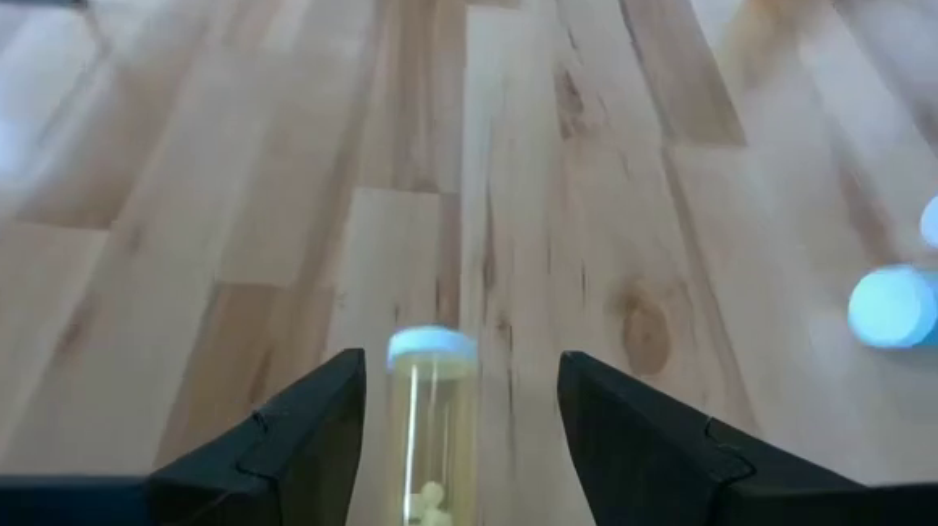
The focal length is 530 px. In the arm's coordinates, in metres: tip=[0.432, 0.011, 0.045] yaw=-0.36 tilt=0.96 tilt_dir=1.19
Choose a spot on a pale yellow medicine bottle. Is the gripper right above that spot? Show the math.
Pale yellow medicine bottle: pixel (433, 354)
Going straight down, the gripper lands at: (453, 457)
Gap right in the image: about -0.008 m
Gap up in the image: about 0.023 m
Image right, in the arm's axes = (cos(yaw), sin(yaw)) = (cos(-0.36), sin(-0.36)) = (0.936, -0.352)
Image up, in the arm's axes = (-sin(yaw), cos(yaw)) = (0.352, 0.936)
Move = gap right * image right + gap up * image up = -0.008 * (0.936, -0.352) + 0.023 * (0.352, 0.936) = (0.001, 0.024) m
Target = tip + move = (0.432, 0.011) + (0.001, 0.024) = (0.433, 0.035) m
Distance to move = sqrt(0.001^2 + 0.024^2) = 0.024 m
Lined up (within 0.02 m)? 0.024 >= 0.02, so no
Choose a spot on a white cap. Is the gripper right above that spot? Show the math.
White cap: pixel (893, 304)
Going straight down, the gripper lands at: (453, 457)
Gap right in the image: about 0.148 m
Gap up in the image: about 0.047 m
Image right, in the arm's axes = (cos(yaw), sin(yaw)) = (cos(-0.36), sin(-0.36)) = (0.936, -0.352)
Image up, in the arm's axes = (-sin(yaw), cos(yaw)) = (0.352, 0.936)
Move = gap right * image right + gap up * image up = 0.148 * (0.936, -0.352) + 0.047 * (0.352, 0.936) = (0.155, -0.008) m
Target = tip + move = (0.432, 0.011) + (0.155, -0.008) = (0.587, 0.003) m
Distance to move = sqrt(0.155^2 + (-0.008)^2) = 0.155 m
Lined up (within 0.02 m)? 0.155 >= 0.02, so no
